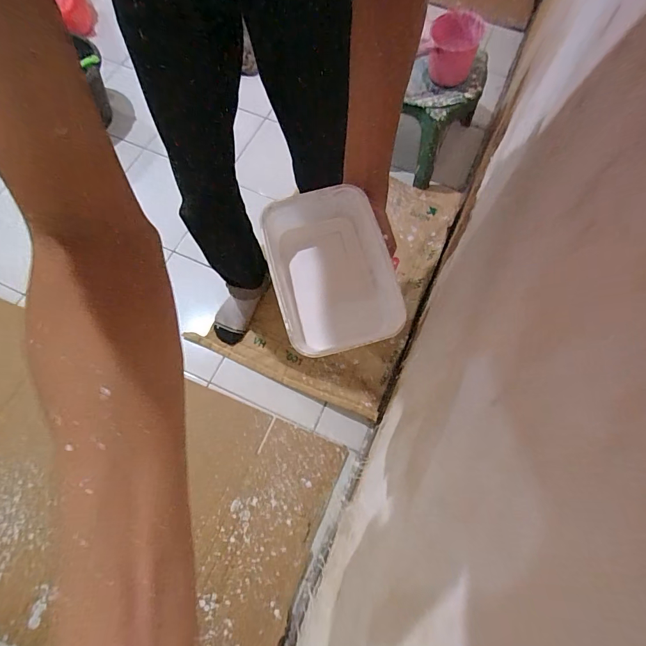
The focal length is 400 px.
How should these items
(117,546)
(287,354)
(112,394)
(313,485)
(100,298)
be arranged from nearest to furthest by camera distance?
(117,546) → (112,394) → (100,298) → (313,485) → (287,354)

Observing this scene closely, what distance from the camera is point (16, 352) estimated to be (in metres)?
1.136

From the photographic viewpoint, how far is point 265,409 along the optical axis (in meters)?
1.030

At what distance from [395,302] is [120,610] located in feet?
1.054

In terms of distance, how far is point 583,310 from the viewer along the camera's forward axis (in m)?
0.241

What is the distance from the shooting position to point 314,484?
0.963 meters

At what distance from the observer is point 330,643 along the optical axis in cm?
51.1

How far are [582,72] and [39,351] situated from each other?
2.016 feet

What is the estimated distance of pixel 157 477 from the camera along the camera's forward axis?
0.202 meters

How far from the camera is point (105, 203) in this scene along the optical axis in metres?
0.255

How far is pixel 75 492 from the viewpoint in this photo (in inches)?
7.24

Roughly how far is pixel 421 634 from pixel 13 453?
3.594 feet

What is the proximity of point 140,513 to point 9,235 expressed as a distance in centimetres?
152.6

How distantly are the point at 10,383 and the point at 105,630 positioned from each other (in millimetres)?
1214

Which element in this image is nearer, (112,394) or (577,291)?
(112,394)

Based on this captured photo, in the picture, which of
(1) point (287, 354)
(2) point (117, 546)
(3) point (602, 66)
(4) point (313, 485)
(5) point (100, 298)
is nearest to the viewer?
(2) point (117, 546)

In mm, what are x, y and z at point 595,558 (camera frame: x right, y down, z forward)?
(99, 85, 144)

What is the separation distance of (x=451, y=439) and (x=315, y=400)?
0.697 meters

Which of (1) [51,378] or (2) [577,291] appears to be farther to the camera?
(2) [577,291]

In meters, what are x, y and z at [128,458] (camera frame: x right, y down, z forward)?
(-0.097, 0.068, 0.198)

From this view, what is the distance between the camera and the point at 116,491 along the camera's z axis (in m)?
0.189

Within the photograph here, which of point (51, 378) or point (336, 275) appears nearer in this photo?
point (51, 378)

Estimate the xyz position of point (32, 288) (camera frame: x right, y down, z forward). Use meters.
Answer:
(-0.172, -0.021, 0.236)
